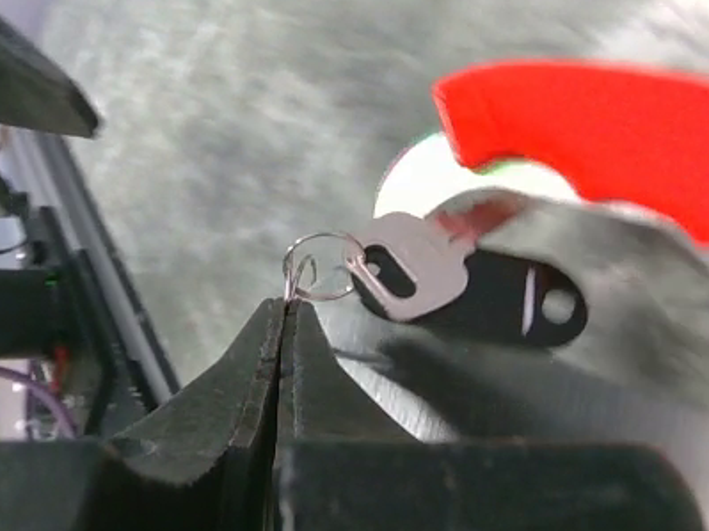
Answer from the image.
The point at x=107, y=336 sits 17 inches from the camera.
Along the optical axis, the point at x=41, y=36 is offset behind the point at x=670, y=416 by 17 inches.
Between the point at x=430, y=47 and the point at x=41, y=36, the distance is 20 inches.
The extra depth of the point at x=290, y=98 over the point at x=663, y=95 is 6 inches.
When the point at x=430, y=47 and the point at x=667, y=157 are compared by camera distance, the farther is the point at x=430, y=47.
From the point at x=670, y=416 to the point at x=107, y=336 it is 14 inches.
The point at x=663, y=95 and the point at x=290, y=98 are 7 inches apart.
